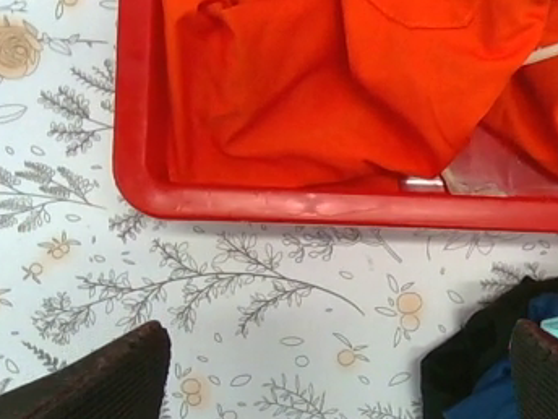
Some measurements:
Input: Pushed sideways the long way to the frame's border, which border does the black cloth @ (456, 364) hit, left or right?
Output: left
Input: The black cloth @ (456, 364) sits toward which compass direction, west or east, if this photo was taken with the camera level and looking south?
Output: west
